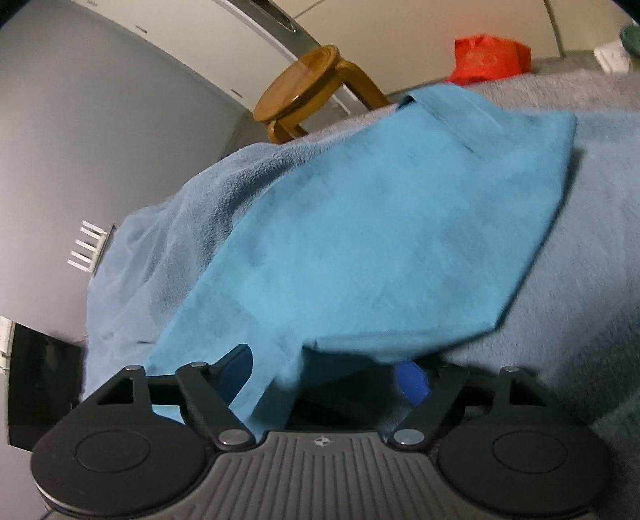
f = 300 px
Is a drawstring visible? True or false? False.
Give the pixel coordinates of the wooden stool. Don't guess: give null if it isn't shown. (308, 92)
